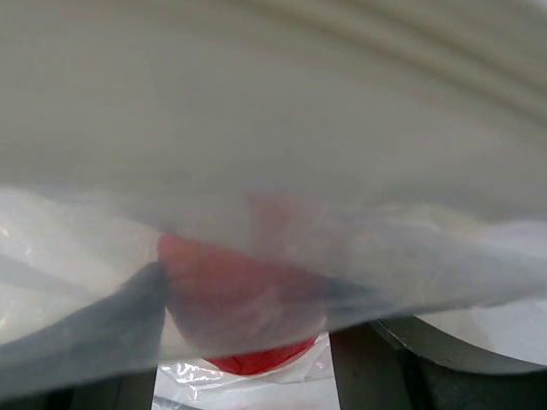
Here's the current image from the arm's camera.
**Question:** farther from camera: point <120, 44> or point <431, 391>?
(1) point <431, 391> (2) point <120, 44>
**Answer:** (2) point <120, 44>

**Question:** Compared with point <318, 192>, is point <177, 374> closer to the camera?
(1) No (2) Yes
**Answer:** (1) No

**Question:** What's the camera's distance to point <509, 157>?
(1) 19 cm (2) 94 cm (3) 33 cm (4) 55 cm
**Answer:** (1) 19 cm

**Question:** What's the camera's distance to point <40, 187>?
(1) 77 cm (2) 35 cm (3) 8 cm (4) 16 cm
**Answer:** (4) 16 cm

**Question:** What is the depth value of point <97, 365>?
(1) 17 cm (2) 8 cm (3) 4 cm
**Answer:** (2) 8 cm

